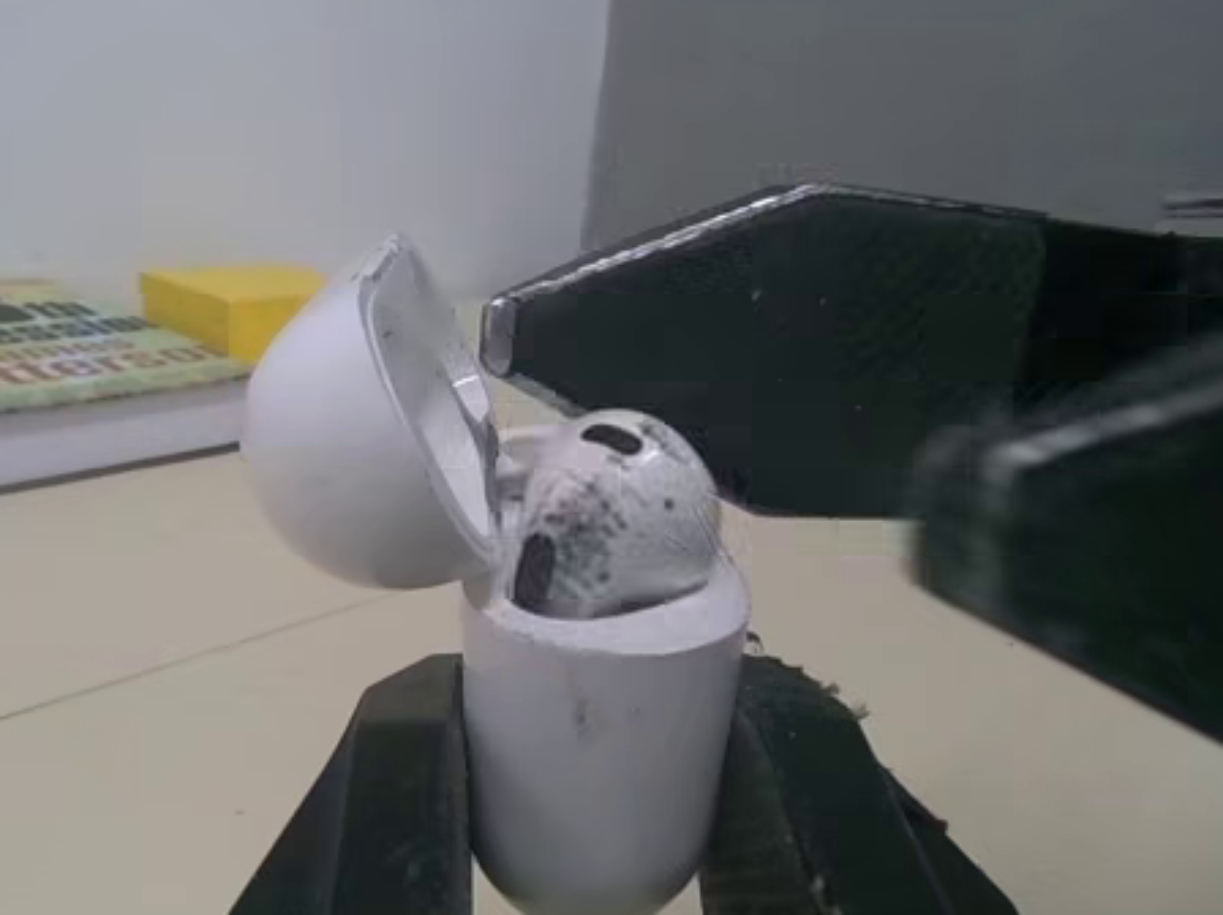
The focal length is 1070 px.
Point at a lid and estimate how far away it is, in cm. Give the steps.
Location: (350, 431)
Endpoints: (302, 308), (448, 582)
Span in the image = √((448 − 302)² + (582 − 308)²) = 310 px
Physical span ≈ 2.1 cm
Distance from the camera = focal length × physical span ÷ span in the image = 1070 × 2.1 ÷ 310 = 7.2 cm
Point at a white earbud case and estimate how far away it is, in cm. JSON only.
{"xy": [600, 750], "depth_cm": 7.2}
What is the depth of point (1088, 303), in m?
0.095
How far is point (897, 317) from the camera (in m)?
0.092
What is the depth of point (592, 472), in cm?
7.1
